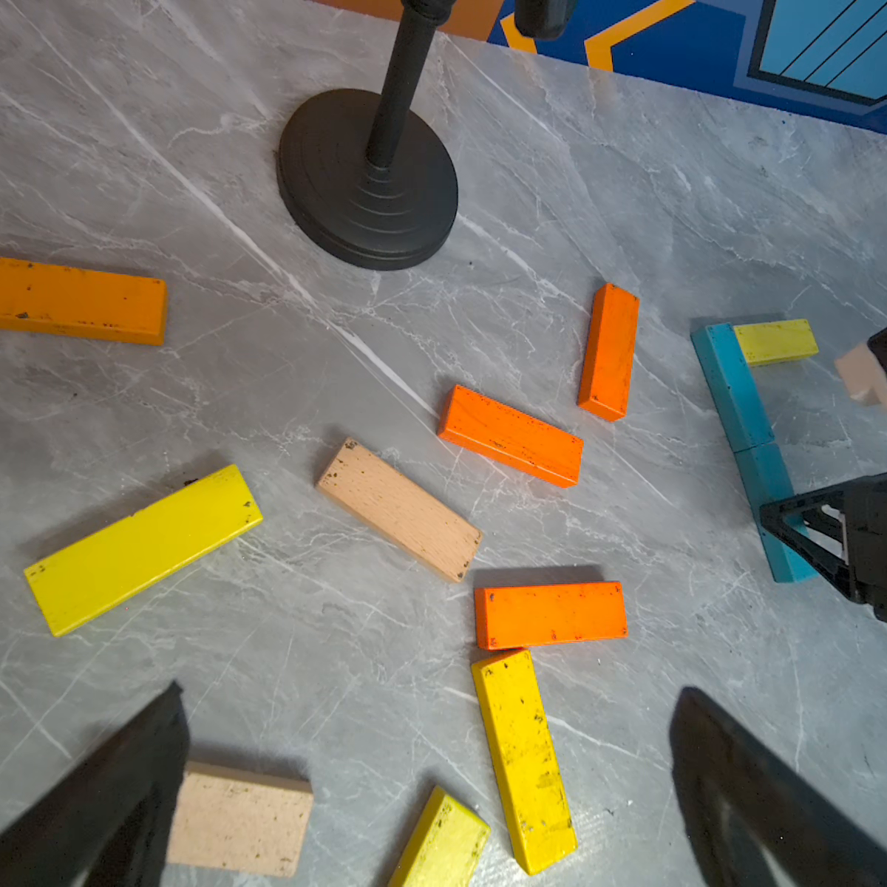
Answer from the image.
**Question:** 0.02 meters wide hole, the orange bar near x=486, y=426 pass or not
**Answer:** No.

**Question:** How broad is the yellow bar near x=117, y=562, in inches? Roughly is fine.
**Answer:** 1 inch.

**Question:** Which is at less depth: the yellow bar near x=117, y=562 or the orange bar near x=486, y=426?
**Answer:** The yellow bar.

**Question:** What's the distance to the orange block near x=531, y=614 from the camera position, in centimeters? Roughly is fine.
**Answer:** 27 centimeters.

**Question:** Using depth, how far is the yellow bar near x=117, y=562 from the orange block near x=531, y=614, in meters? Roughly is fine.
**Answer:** 0.20 meters.

